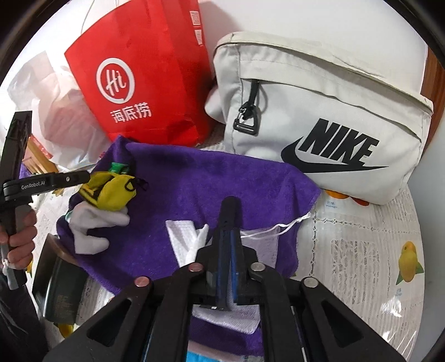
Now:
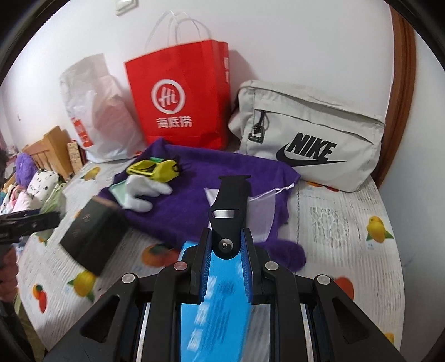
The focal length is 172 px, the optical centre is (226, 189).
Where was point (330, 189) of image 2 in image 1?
[358, 201]
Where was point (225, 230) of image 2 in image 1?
moved
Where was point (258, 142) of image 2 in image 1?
[251, 135]
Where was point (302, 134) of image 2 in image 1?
[327, 122]
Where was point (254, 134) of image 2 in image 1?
[244, 120]
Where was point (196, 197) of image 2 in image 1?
[159, 231]
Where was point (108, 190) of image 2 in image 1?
[65, 220]
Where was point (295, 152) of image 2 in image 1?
[314, 151]
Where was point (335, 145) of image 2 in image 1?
[377, 143]
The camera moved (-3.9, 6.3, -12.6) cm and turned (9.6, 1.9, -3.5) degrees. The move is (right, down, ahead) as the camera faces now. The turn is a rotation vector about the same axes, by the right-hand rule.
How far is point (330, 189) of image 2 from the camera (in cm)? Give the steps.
Same point in image 1: (358, 201)
Lens distortion: too large to triangulate
Depth by eye ≈ 32.0 cm
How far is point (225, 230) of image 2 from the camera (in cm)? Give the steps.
Same point in image 1: it moved, so can't triangulate
Depth by eye ≈ 11.8 cm
